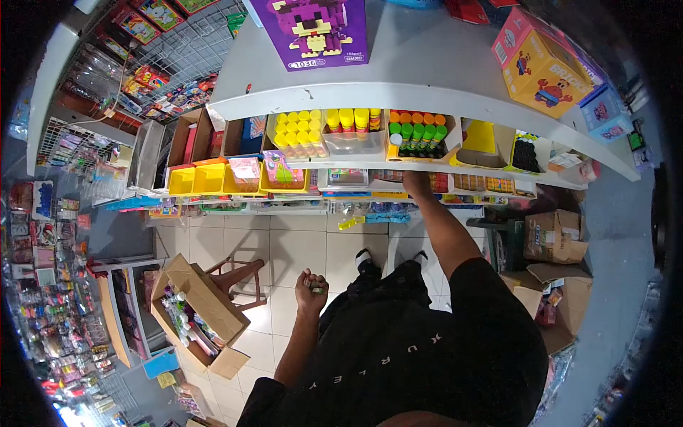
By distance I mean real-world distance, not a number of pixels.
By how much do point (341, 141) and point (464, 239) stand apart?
322mm

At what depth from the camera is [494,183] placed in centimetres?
63.7

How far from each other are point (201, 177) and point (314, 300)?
2.214 feet

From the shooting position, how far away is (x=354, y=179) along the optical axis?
2.242 feet

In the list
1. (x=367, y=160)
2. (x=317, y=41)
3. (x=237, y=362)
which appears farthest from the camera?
(x=237, y=362)

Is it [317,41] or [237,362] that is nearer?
[317,41]

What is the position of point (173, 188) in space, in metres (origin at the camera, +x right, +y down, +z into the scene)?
(-0.701, -0.126, 0.760)

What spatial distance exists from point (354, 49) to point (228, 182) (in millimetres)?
727

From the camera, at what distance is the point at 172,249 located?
1631 mm

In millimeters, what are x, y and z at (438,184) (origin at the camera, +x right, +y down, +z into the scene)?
(344, -108, 659)

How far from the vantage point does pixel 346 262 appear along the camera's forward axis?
1400mm

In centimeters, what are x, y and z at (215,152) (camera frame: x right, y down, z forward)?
(-49.9, -27.3, 79.6)

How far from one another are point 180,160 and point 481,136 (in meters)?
1.059

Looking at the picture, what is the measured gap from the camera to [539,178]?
35.5cm

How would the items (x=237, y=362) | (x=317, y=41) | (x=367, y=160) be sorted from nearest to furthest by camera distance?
(x=317, y=41) → (x=367, y=160) → (x=237, y=362)

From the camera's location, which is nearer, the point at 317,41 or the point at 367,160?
the point at 317,41

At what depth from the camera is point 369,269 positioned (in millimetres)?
1339

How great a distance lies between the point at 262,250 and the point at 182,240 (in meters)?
0.857

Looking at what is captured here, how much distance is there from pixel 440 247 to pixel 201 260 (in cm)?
177.0

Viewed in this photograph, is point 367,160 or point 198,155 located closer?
point 367,160

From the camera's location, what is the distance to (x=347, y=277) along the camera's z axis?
1.341m

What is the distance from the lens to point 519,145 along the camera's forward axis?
0.358 meters

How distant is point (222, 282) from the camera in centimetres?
107.4
